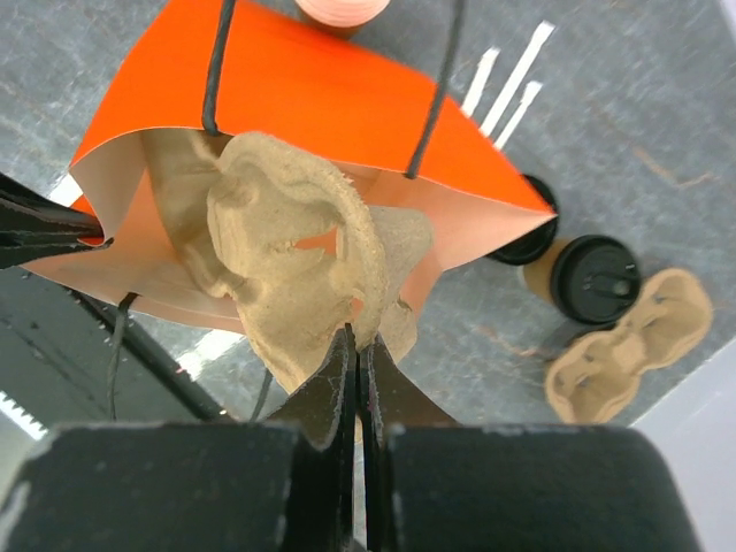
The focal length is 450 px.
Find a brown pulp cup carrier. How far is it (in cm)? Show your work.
Position in the image: (591, 382)
Edges: (555, 412), (701, 287)
Size in pixels = sqrt((701 - 555)^2 + (412 - 287)^2) = 192 px
Real size ≈ 21.7 cm
Depth = focal length * real size / size in pixels = 450 * 21.7 / 192 = 50.9 cm
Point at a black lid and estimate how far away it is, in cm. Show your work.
Position in the image: (596, 278)
Edges: (562, 312), (626, 248)
Size in pixels = sqrt((626 - 562)^2 + (312 - 248)^2) = 91 px
Real size ≈ 8.1 cm
Depth = focal length * real size / size in pixels = 450 * 8.1 / 91 = 40.1 cm
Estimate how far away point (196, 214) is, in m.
0.244
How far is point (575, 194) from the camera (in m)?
0.503
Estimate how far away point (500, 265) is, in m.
0.503
